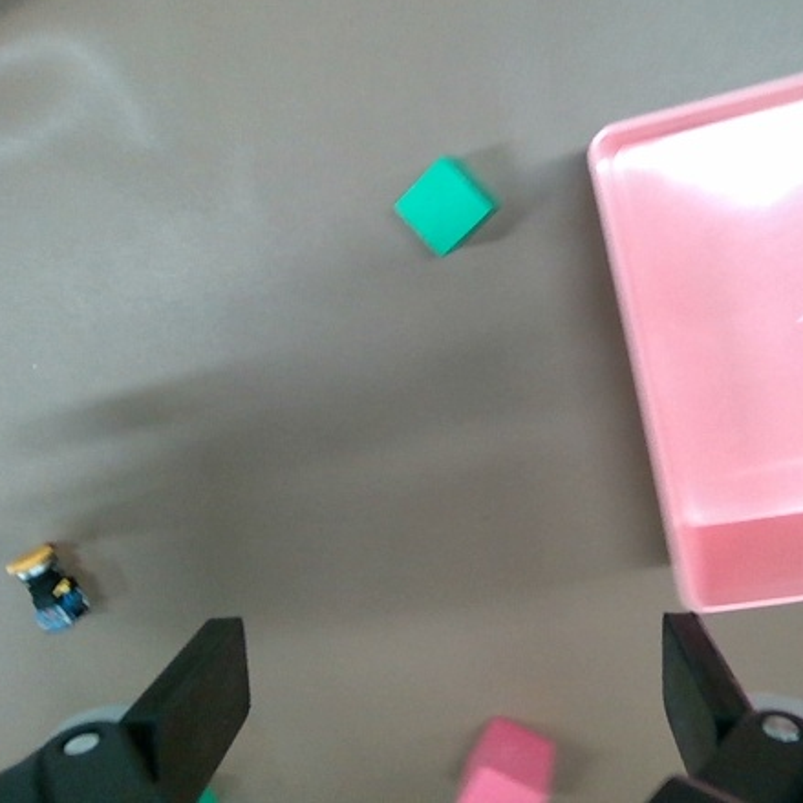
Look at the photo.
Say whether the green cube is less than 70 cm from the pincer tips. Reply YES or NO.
YES
